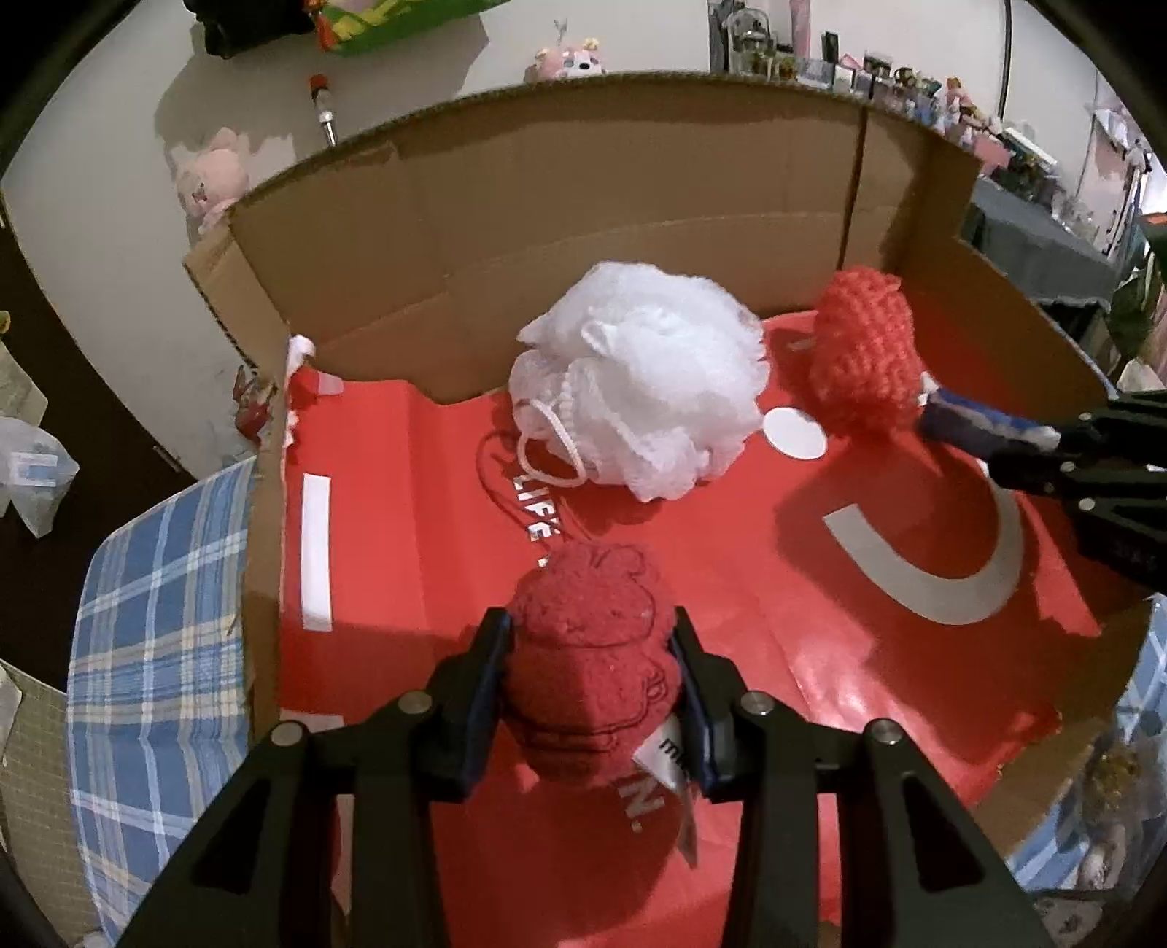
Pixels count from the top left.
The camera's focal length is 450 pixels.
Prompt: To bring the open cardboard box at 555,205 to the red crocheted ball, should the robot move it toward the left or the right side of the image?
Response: right

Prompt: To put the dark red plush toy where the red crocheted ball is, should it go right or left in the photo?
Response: right

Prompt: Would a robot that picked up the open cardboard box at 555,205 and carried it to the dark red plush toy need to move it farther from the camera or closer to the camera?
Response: closer

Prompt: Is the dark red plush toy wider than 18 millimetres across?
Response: Yes

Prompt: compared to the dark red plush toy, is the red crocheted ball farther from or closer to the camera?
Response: farther

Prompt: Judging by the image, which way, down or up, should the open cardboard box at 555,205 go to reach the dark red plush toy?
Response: down

